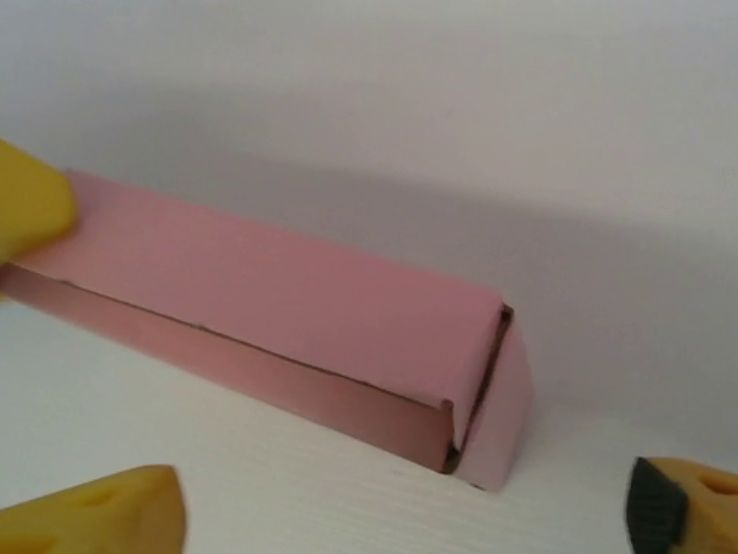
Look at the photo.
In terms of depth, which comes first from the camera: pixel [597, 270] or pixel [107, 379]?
pixel [597, 270]
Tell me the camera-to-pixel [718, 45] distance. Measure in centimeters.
24.3
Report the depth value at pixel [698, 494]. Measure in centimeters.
7.6
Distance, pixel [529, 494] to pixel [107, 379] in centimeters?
18.6
